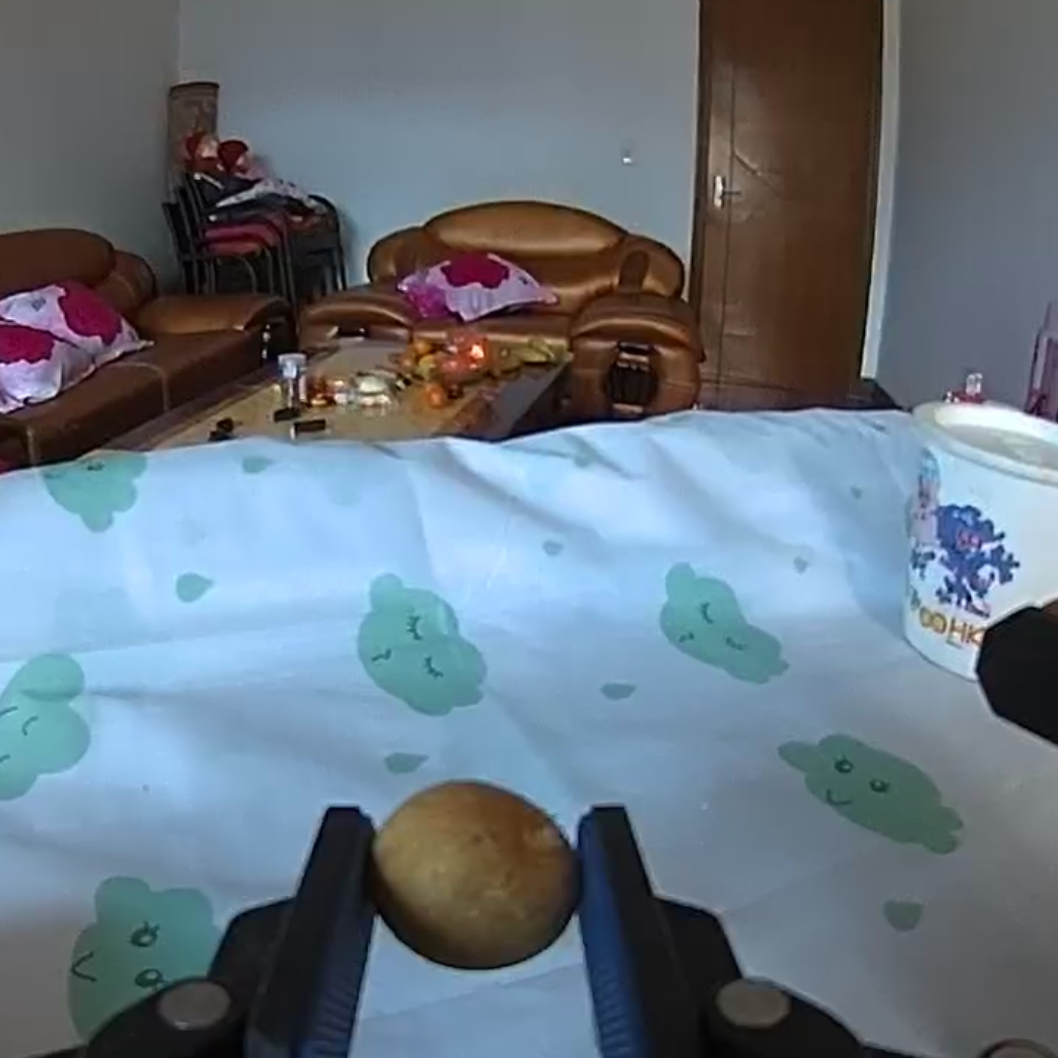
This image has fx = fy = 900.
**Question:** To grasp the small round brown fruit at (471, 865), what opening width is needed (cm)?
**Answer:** 2.5 cm

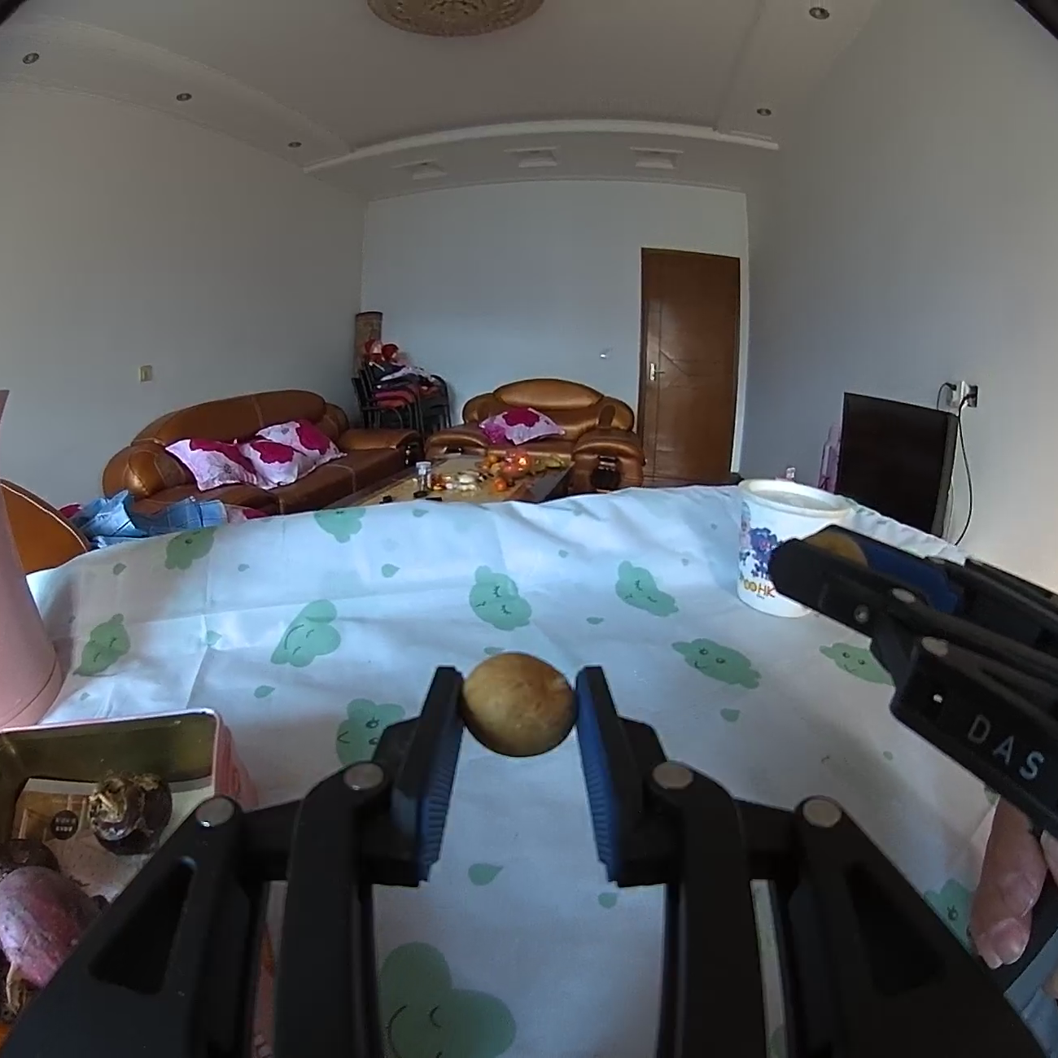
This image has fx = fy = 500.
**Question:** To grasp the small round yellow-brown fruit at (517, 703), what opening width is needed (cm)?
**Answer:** 2.5 cm

